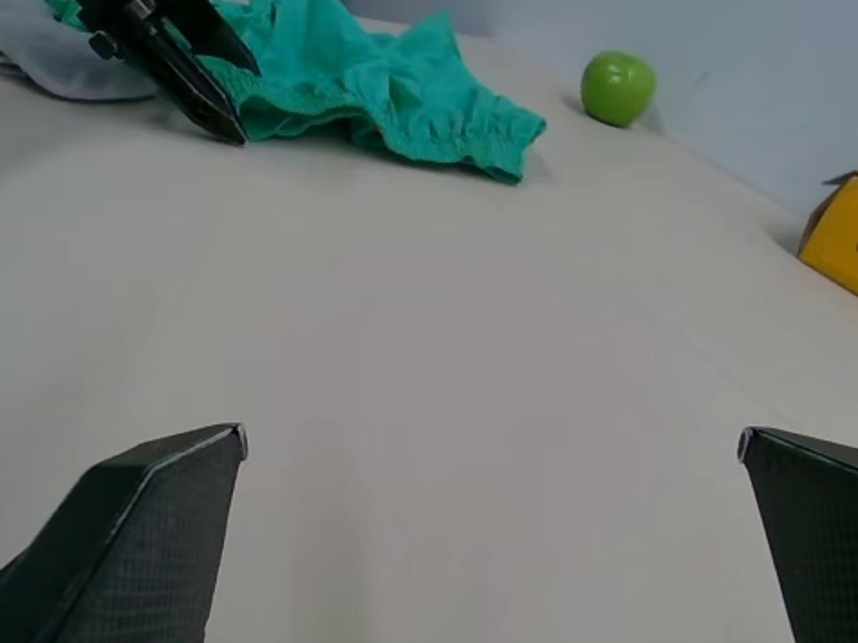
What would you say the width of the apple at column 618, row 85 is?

0.069 m

